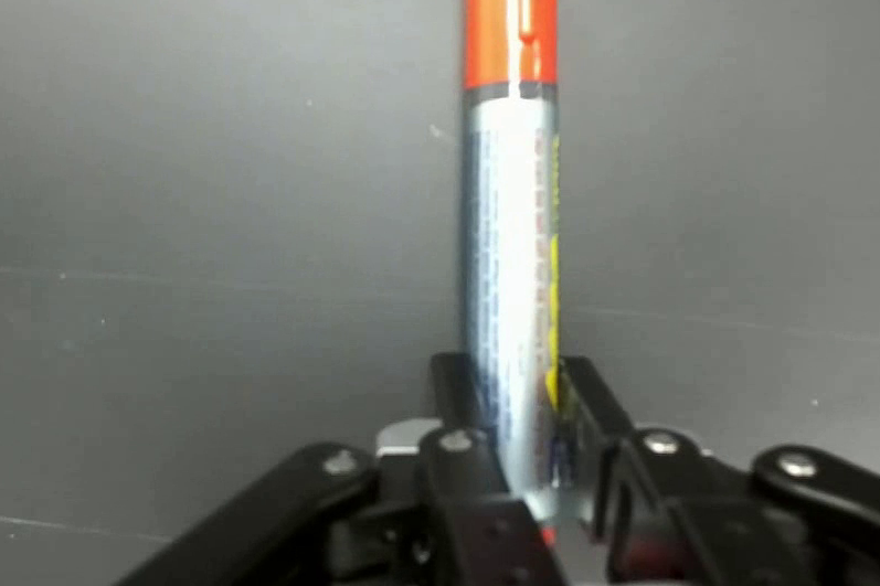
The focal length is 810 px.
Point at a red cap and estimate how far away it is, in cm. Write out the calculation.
Position in the image: (511, 44)
Endpoints: (466, 2), (555, 2)
Size in pixels = 555 - 466 = 89 px
Actual size ≈ 1.8 cm
Distance from the camera = focal length * actual size / size in pixels = 810 * 1.8 / 89 = 16.4 cm
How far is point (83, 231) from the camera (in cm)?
19.3
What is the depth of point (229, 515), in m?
0.108
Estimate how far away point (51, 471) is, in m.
0.196
